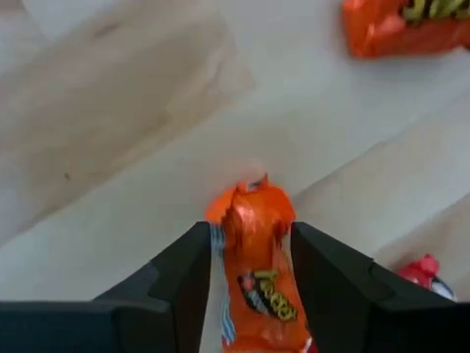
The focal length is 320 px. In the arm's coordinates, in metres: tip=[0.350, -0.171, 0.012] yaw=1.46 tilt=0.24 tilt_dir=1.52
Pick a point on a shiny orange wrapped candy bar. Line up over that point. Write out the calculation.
Shiny orange wrapped candy bar: pixel (256, 265)
Spot straight below the gripper: (252, 234)
Offset right in the picture ≈ -0.001 m
Offset up in the picture ≈ -0.006 m
Picture right, in the arm's axes = (cos(yaw), sin(yaw)) = (cos(1.46), sin(1.46)) = (0.111, 0.994)
Picture up, in the arm's axes = (-sin(yaw), cos(yaw)) = (-0.994, 0.111)
Move = offset right * picture right + offset up * picture up = -0.001 * (0.111, 0.994) + (-0.006) * (-0.994, 0.111) = (0.006, -0.002) m
Target = tip + move = (0.350, -0.171) + (0.006, -0.002) = (0.356, -0.173) m
Distance to move = sqrt(0.006^2 + (-0.002)^2) = 0.006 m
Lined up before the move (within 0.02 m)? 0.006 < 0.02, so yes
